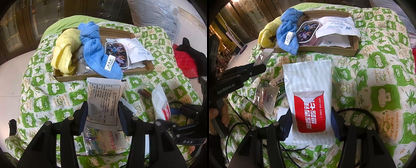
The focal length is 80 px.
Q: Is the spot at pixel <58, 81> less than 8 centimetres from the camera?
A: no
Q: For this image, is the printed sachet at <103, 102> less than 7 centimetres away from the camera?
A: no
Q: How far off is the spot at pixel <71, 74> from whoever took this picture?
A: 17.2 centimetres
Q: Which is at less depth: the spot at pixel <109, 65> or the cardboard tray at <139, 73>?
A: the spot at pixel <109, 65>
